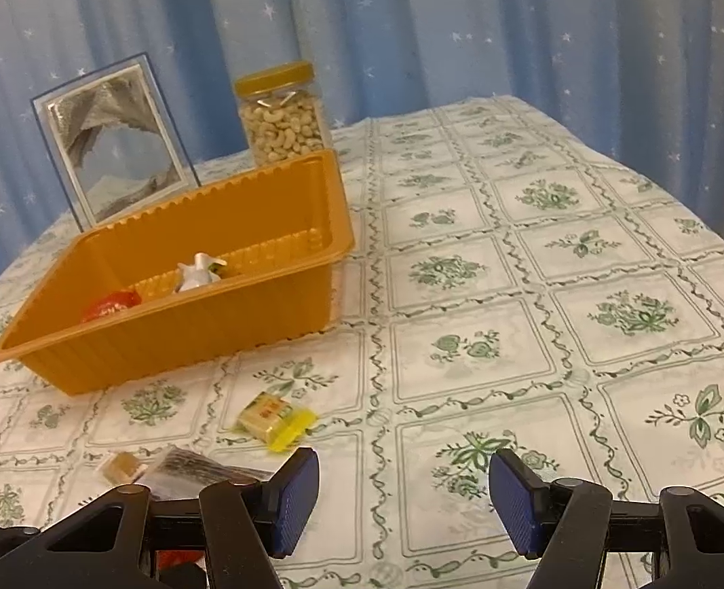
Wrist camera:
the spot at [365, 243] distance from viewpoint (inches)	16
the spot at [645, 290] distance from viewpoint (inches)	11
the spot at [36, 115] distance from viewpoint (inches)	20
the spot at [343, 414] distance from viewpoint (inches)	10
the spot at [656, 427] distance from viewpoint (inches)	8
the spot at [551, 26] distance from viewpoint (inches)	31
